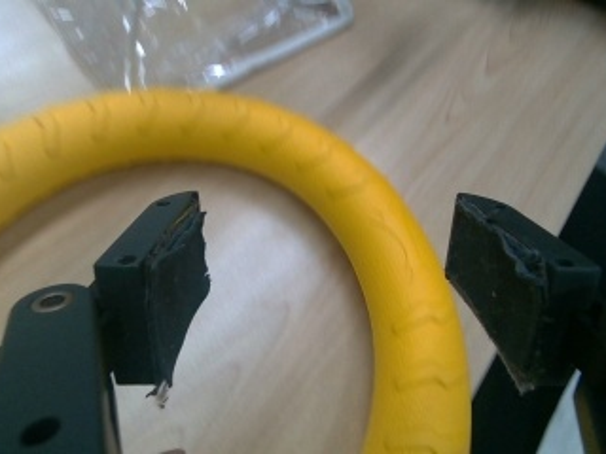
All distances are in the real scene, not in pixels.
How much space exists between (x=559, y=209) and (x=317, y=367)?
0.638 ft

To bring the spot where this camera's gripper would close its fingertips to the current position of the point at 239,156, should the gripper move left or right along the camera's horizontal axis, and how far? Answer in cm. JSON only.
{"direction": "left", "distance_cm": 4.5}

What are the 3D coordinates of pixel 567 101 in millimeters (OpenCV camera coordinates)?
(209, -100, 324)

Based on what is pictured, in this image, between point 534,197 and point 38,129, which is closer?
point 38,129

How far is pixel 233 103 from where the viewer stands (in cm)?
22.8

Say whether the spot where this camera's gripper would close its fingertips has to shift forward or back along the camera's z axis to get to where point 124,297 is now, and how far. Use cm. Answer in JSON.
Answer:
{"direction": "back", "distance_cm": 3.9}

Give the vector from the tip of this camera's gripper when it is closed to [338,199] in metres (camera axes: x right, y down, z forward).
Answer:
(0.009, -0.016, 0.101)

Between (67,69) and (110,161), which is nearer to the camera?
(110,161)

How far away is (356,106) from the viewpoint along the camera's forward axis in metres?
0.29

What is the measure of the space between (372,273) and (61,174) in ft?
0.56

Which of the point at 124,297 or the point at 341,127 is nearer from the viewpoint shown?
the point at 124,297

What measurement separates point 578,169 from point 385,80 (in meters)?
0.15

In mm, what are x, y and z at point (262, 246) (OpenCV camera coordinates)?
(-23, 11, 233)

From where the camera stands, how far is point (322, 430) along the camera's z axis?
192 mm

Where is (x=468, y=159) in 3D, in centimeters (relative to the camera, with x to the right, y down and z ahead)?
(11.4, -4.6, 28.3)

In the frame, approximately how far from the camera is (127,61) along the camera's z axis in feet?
0.95

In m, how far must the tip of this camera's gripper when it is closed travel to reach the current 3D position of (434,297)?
0.10

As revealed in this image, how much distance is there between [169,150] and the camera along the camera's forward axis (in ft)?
0.77

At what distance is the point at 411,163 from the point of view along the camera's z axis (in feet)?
0.90

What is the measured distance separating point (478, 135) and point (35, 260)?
29.1 centimetres

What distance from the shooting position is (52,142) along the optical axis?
0.691 feet

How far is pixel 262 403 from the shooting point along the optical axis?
19.5 cm

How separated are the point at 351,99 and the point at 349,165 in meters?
0.11

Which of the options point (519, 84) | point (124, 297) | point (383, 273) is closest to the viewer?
point (124, 297)

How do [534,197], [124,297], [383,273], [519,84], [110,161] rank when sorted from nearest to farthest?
[124,297] < [383,273] < [110,161] < [534,197] < [519,84]

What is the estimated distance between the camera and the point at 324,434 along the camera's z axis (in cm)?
19.2

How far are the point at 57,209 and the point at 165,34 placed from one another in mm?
158
